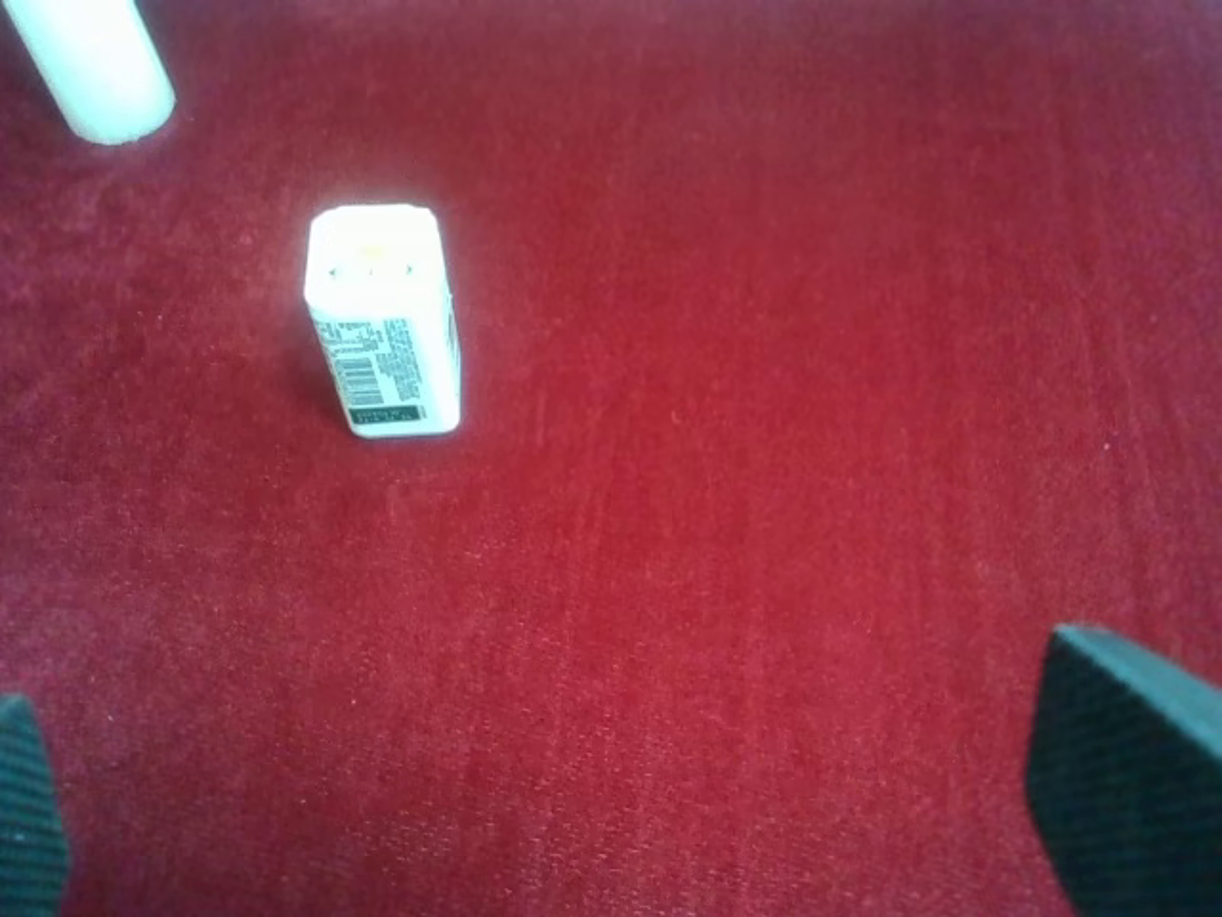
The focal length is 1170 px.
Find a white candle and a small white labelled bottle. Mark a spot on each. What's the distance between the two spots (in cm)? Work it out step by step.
White candle: pixel (90, 48), depth ≈ 51.2 cm
Small white labelled bottle: pixel (379, 300), depth ≈ 38.3 cm
Difference in the image plane ≈ 19.8 cm
Depth difference = 51.2 - 38.3 = 12.9 cm
Straight-line distance = √(difference in the image plane² + depth difference²) = √(19.8² + 12.9²) = 23.6 cm
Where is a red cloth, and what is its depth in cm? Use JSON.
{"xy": [837, 287], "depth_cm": 48.8}
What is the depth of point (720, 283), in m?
0.489
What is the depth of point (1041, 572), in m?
0.414
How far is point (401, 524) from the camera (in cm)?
42.7
